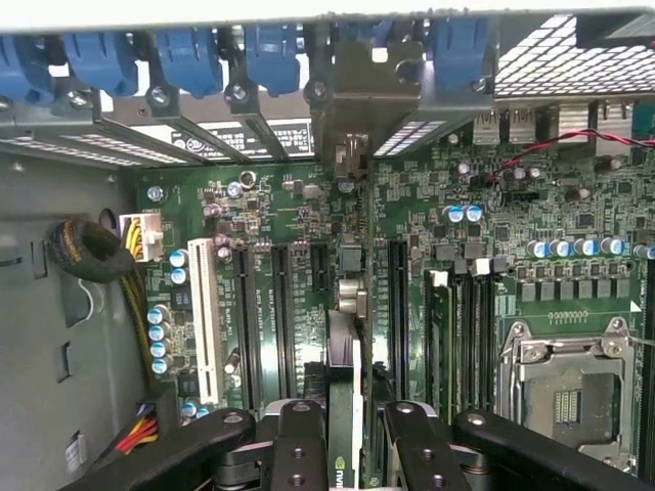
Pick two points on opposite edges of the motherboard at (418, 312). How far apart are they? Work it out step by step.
True size: about 27.0 cm
Endpoints: (151, 327), (645, 301)
Apparent size = sqrt((645 - 151)^2 + (327 - 301)^2) = 495 px
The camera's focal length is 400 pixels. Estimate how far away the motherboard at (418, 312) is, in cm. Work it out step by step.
Depth = focal length * true size / apparent size = 400 * 27.0 / 495 = 21.8 cm
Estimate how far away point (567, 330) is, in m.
0.222
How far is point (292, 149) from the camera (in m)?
0.181
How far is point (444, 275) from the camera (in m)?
0.198
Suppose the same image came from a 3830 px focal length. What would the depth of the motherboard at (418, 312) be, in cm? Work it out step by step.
Depth = focal length * true size / apparent size = 3830 * 27.0 / 495 = 208.9 cm
